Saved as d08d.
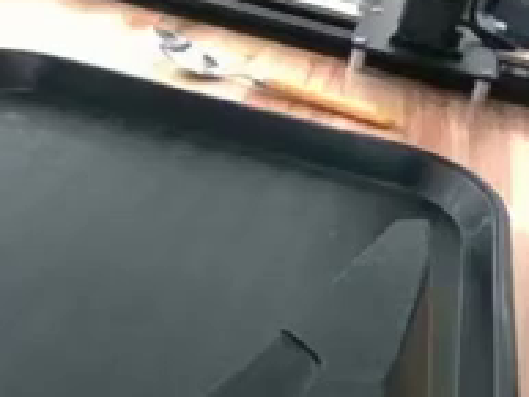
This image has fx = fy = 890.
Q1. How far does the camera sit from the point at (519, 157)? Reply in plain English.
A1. About 62.7 centimetres.

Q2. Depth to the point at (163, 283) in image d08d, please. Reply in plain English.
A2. That's 42.5 centimetres.

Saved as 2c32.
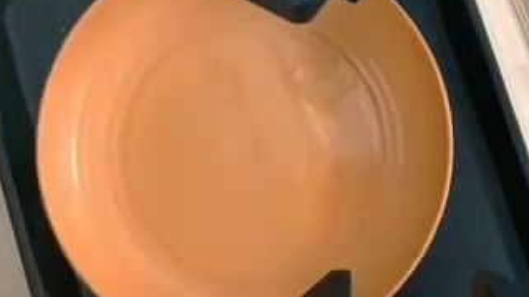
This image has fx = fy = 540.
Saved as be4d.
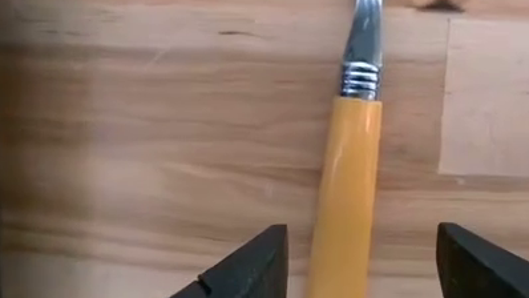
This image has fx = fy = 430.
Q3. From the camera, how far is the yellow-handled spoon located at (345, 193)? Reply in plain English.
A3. That's 11.9 centimetres.

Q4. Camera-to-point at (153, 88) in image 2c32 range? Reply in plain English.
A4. 39.4 centimetres from the camera.

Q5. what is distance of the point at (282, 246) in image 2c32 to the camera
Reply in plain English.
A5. 38.0 centimetres.

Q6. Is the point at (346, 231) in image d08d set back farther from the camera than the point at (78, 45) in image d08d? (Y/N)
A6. N

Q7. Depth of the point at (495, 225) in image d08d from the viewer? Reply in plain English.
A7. Approximately 47.9 centimetres.

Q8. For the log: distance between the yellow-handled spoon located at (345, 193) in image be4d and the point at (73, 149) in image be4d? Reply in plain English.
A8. Around 8.0 centimetres.

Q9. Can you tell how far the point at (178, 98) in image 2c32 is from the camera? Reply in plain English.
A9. Roughly 39.4 centimetres.

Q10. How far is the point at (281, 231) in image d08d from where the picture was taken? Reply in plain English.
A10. 48.1 centimetres.

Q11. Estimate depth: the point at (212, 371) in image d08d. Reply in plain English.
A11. The camera is 37.4 centimetres from the point at (212, 371) in image d08d.

